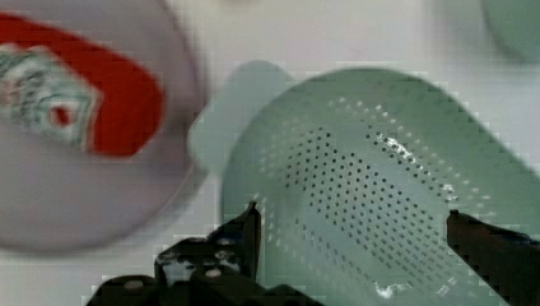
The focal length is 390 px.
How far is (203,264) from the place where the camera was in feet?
0.348

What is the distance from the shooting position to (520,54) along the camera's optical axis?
0.995 feet

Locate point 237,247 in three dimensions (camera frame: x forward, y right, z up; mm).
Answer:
(117, -11, -29)

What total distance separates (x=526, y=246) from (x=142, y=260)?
0.875ft

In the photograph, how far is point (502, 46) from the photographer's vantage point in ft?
0.997

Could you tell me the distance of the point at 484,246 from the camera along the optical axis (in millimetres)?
142

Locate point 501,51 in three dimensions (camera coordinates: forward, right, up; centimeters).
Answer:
(30.3, 17.3, 7.5)

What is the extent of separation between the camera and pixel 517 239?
0.423 ft

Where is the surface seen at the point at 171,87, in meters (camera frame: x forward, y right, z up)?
(0.312, -0.083, 0.049)

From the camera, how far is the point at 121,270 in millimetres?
308

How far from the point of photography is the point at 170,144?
1.022ft

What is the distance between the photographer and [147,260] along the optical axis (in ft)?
1.012

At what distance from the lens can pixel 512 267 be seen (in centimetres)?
12.6

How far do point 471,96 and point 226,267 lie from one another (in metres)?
0.266
